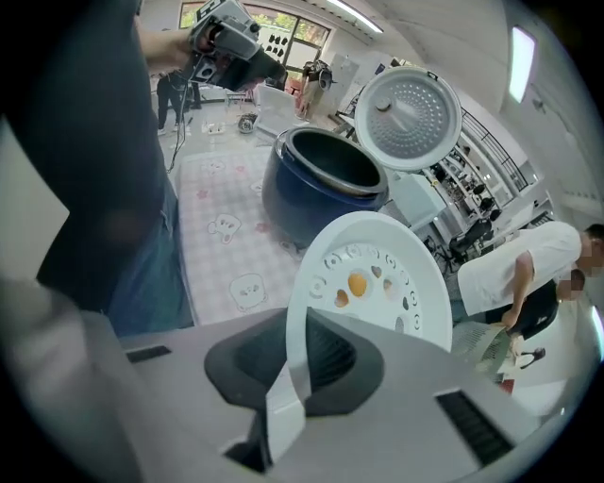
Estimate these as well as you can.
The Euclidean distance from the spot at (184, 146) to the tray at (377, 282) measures 104.4 in.
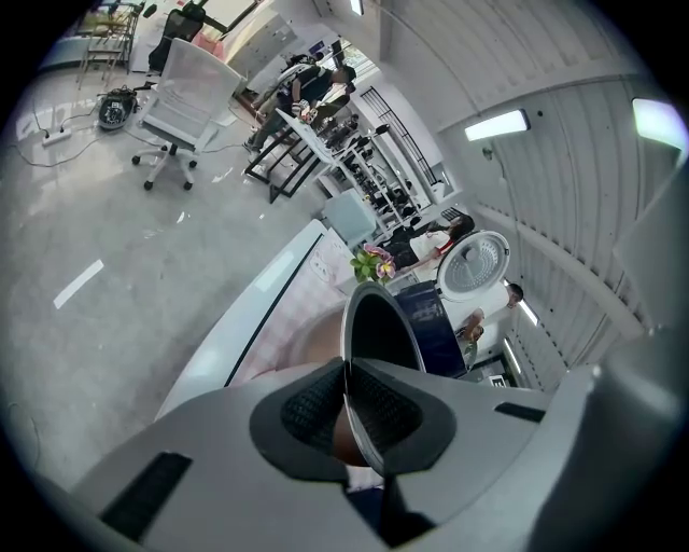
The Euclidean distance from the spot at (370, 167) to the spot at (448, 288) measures 130.0 in.
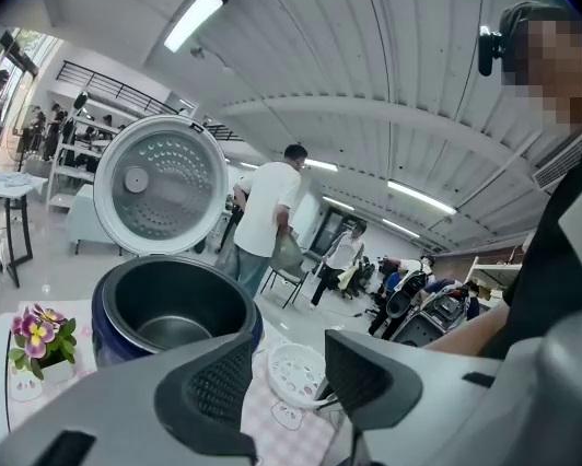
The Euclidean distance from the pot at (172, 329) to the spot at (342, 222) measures 196.6 in.
